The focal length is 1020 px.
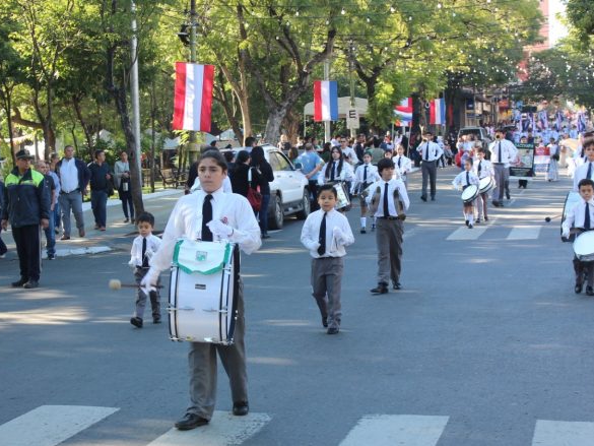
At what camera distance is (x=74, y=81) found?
3029 cm

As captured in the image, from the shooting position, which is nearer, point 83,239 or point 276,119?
point 83,239

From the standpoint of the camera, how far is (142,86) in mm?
37454

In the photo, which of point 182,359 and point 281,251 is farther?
point 281,251

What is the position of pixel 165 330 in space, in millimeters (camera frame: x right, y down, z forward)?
(-1389, 1132, 10700)

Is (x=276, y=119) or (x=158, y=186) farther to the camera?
(x=158, y=186)

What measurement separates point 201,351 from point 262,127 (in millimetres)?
52230

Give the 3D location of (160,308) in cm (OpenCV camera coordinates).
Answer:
(-158, 99, 1178)

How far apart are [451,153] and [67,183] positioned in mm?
38890

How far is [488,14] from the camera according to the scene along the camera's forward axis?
168 ft

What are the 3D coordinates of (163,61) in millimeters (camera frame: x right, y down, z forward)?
(-5206, -6319, 39808)

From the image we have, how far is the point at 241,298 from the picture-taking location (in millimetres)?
6888

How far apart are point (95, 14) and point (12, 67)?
606 cm

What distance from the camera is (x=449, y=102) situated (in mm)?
78944

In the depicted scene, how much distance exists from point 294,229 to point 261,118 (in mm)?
34967

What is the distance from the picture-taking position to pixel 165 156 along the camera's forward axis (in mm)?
56736

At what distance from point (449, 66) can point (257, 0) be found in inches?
882

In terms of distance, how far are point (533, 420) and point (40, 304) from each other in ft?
25.7

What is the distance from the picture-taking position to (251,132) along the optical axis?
37036mm

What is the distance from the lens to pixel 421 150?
90.5 ft

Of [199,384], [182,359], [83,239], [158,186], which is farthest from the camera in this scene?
[158,186]

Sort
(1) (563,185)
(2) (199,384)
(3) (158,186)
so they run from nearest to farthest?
1. (2) (199,384)
2. (1) (563,185)
3. (3) (158,186)

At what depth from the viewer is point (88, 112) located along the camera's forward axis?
44.5 m
